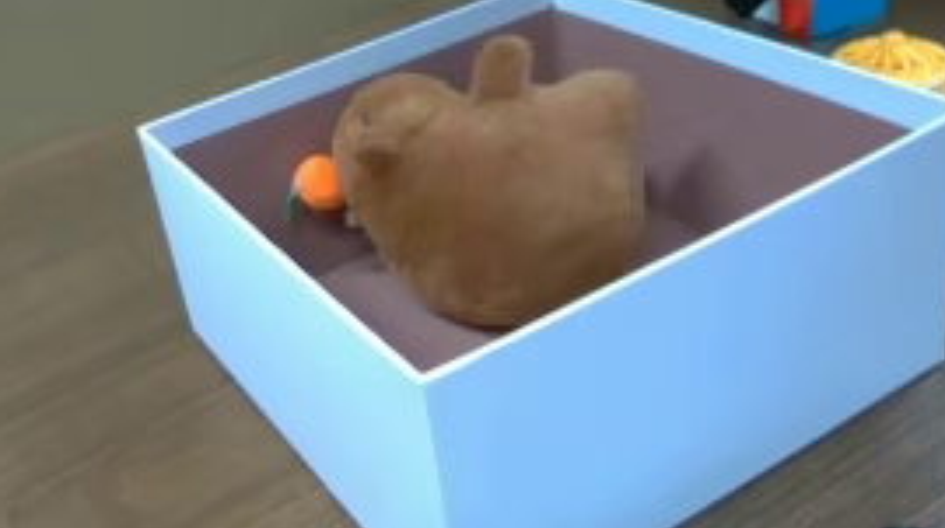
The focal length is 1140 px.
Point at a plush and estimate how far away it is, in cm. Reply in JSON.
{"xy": [491, 176], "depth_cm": 39.1}
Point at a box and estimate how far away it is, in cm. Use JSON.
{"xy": [519, 445], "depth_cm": 27.3}
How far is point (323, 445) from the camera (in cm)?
34.4
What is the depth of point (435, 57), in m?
0.45
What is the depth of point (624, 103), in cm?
39.6
